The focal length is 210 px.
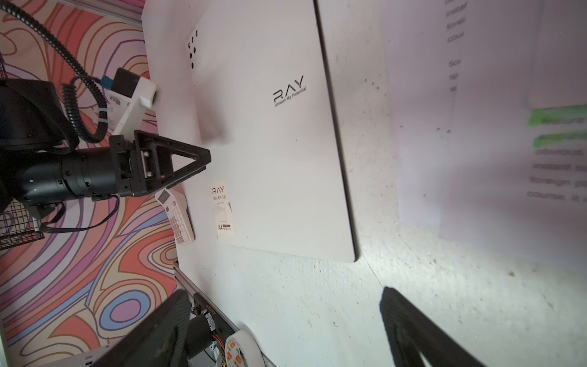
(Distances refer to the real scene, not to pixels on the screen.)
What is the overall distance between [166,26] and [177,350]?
572mm

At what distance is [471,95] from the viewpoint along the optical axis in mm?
114

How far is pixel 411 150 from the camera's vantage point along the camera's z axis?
5.43 inches

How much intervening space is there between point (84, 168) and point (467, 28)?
357 millimetres

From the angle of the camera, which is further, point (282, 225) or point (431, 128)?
point (282, 225)

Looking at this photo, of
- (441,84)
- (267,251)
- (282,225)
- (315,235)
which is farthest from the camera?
(267,251)

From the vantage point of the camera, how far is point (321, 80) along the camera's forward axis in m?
0.181

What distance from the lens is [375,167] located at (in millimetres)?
157

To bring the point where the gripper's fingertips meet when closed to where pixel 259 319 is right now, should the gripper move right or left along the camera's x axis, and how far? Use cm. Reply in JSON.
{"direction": "left", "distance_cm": 3.7}

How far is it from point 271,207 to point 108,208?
581mm

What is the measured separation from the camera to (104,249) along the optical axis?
576 mm

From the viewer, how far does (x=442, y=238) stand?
13.2 centimetres

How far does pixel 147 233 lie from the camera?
2.106ft

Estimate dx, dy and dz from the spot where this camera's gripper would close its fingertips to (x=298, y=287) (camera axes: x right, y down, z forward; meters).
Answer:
(0.018, 0.064, 0.146)

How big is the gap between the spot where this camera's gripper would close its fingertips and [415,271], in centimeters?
10.9

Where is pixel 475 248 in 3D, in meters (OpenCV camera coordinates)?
(0.113, 0.036, 0.121)

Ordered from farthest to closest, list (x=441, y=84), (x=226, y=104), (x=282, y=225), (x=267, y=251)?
(x=226, y=104), (x=267, y=251), (x=282, y=225), (x=441, y=84)

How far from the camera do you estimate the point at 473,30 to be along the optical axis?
110 mm

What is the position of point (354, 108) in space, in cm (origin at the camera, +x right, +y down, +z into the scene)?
(5.6, -5.6, 16.3)

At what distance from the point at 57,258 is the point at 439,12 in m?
0.817

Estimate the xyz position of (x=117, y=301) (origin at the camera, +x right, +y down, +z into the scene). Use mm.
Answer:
(-480, 321, 593)

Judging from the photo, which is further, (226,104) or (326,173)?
(226,104)

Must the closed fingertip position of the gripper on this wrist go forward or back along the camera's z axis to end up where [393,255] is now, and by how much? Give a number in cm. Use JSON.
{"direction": "forward", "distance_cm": 6.1}

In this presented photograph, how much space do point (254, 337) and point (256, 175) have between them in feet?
0.841

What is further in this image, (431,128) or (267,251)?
(267,251)

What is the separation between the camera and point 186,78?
0.404 m

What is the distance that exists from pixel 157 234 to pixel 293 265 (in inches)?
23.36
